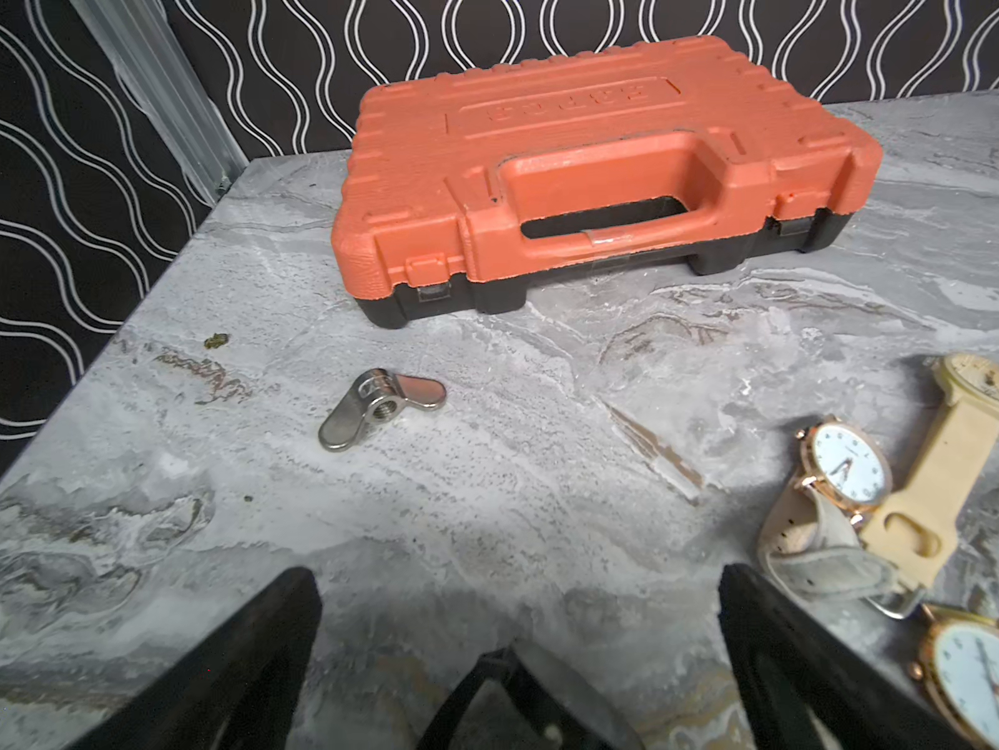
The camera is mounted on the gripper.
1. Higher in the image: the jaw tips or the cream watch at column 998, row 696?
In the image, the jaw tips appear higher than the cream watch at column 998, row 696.
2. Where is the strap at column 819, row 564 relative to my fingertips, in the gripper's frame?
It's 8.9cm to the right, 2.0cm down and 2.2cm forward in the gripper's frame.
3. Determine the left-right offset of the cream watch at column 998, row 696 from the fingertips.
About 13.3cm to the right, I think.
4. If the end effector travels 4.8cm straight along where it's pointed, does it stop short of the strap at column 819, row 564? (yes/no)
No.
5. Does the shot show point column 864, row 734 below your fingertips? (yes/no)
Yes.
